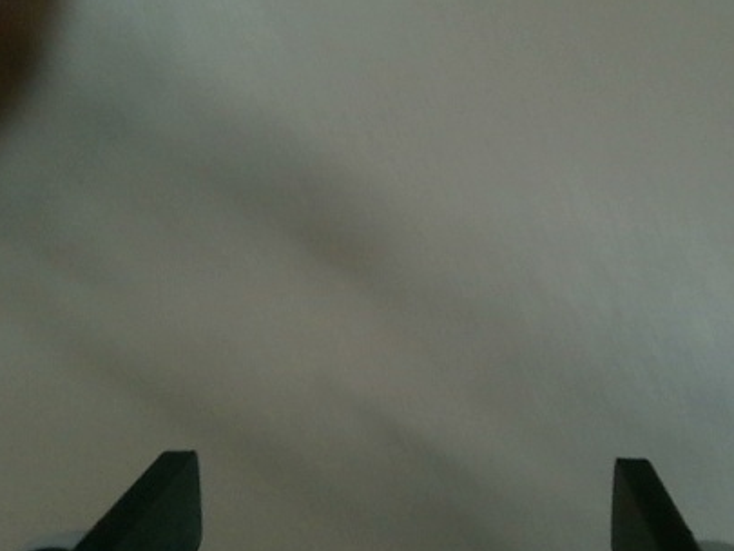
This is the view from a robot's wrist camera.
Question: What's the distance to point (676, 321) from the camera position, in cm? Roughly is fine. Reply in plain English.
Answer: It's 26 centimetres away.

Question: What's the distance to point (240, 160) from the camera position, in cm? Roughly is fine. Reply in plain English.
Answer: It's 25 centimetres away.

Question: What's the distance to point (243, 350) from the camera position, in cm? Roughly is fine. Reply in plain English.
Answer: It's 27 centimetres away.

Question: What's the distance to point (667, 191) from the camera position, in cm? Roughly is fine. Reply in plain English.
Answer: It's 25 centimetres away.

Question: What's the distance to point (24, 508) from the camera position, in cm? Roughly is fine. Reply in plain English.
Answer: It's 28 centimetres away.

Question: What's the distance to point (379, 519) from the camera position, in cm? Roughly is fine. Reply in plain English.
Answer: It's 28 centimetres away.

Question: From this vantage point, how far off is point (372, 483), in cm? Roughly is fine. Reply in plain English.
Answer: It's 28 centimetres away.

